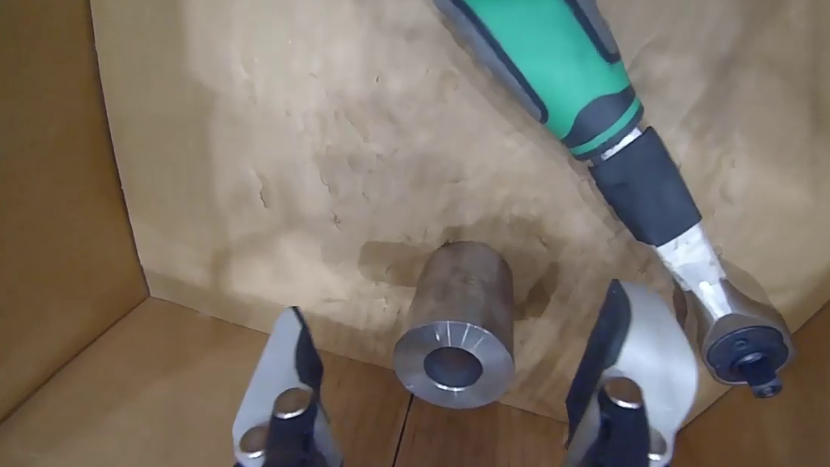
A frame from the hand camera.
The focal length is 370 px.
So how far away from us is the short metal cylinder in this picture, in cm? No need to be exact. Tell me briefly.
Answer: Around 12 cm.
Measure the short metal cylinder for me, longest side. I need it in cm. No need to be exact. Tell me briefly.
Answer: Looks like 6 cm.
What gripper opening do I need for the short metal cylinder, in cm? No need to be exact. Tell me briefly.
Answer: Something like 4 cm.
